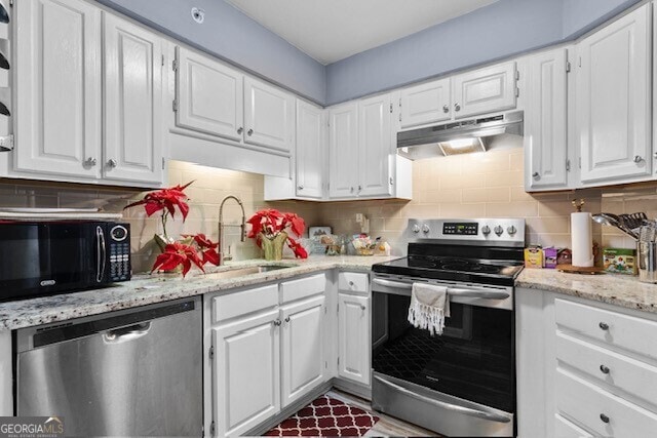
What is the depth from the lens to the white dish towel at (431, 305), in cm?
193.4
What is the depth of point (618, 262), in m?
1.894
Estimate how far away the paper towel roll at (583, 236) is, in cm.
197.9
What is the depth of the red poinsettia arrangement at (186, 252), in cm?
173.9
